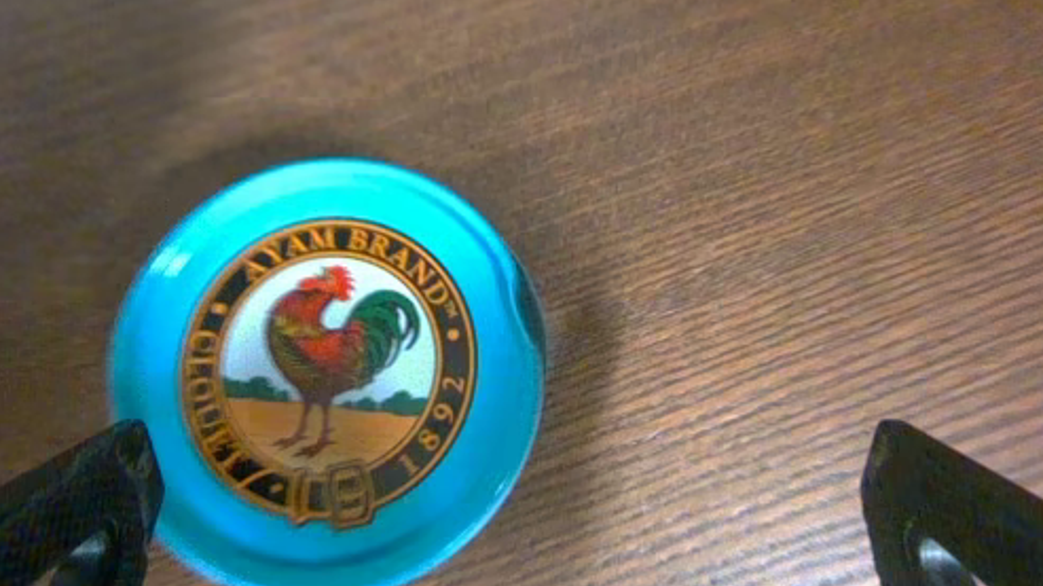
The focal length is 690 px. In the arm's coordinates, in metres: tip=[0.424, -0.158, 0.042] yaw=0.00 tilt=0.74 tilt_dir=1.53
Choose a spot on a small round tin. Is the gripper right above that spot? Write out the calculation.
Small round tin: pixel (331, 341)
Going straight down, the gripper lands at: (510, 452)
Gap right in the image ≈ -0.030 m
Gap up in the image ≈ 0.018 m
Image right, in the arm's axes = (cos(yaw), sin(yaw)) = (cos(0.00), sin(0.00)) = (1.000, 0.000)
Image up, in the arm's axes = (-sin(yaw), cos(yaw)) = (0.000, 1.000)
Move = gap right × image right + gap up × image up = -0.030 × (1.000, 0.000) + 0.018 × (0.000, 1.000) = (-0.030, 0.018) m
New position = tip + move = (0.424, -0.158) + (-0.030, 0.018) = (0.394, -0.140) m
Length of the move = √((-0.030)² + 0.018²) = 0.035 m
Lined up (within 0.02 m)? 0.035 ≥ 0.02, so no
